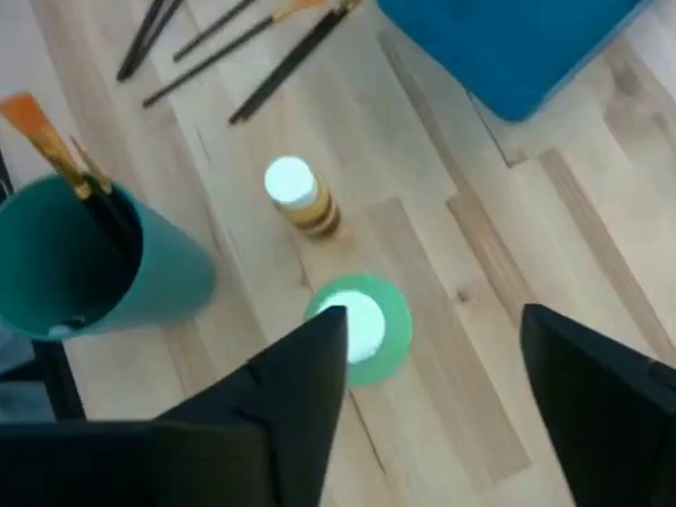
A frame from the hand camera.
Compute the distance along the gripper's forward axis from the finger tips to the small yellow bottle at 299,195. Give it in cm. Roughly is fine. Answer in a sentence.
The approach-axis offset between the TCP and the small yellow bottle at 299,195 is 15 centimetres.

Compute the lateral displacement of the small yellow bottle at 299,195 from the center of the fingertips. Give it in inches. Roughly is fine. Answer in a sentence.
Measured left/right from the fingertips, the small yellow bottle at 299,195 sits 3 inches to the left.

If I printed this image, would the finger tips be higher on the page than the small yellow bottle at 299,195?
No.

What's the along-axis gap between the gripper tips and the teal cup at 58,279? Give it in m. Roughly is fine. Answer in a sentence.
The approach depth from the fingertips to the teal cup at 58,279 is about 0.14 metres.

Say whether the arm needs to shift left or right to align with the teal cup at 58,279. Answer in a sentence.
Relative to the end effector, the teal cup at 58,279 falls on the left.

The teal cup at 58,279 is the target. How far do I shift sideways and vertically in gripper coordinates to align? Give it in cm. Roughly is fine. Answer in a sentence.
The alignment correction needed for the teal cup at 58,279 in the end effector's frame is 21 centimetres to the left and 5 centimetres down.

